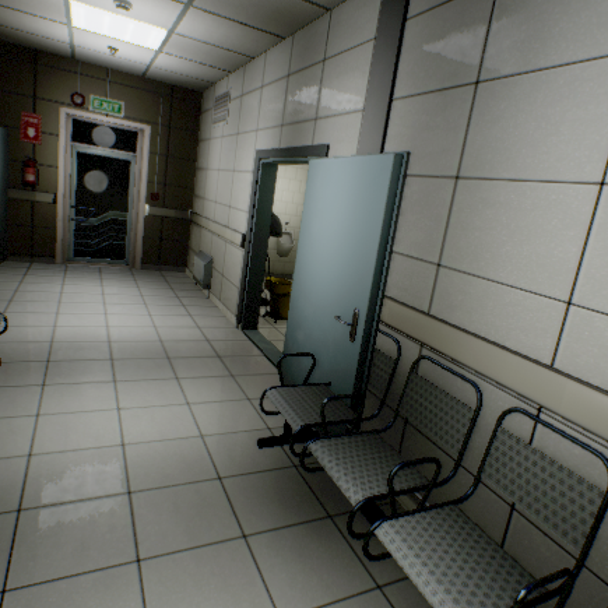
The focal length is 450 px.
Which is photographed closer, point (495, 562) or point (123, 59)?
point (495, 562)

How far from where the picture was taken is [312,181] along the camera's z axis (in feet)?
12.3

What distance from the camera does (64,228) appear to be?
7.96 metres

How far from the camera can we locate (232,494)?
263cm

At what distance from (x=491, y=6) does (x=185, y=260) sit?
737 centimetres

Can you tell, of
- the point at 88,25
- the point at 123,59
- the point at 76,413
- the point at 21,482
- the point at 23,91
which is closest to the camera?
the point at 21,482

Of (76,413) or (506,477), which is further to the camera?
(76,413)

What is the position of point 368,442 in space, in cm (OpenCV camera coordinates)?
(36, 77, 246)

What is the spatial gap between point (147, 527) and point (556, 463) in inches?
76.6

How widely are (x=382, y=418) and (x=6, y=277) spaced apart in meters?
6.08

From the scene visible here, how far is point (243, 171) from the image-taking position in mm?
5816

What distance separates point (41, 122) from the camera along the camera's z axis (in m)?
7.33

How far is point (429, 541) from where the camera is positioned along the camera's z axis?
176 cm

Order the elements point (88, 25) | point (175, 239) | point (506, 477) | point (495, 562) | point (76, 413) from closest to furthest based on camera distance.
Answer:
point (495, 562) → point (506, 477) → point (76, 413) → point (88, 25) → point (175, 239)

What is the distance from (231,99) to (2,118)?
363 cm

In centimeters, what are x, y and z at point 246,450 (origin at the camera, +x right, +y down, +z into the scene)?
(-38, 100, 308)

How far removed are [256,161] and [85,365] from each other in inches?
114

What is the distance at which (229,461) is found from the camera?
116 inches

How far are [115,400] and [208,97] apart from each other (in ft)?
19.5

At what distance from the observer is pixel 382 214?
2642mm

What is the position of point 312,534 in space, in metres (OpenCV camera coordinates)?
(0.05, 1.22, 2.38)

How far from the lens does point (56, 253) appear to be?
7882 mm

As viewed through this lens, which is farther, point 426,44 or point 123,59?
point 123,59
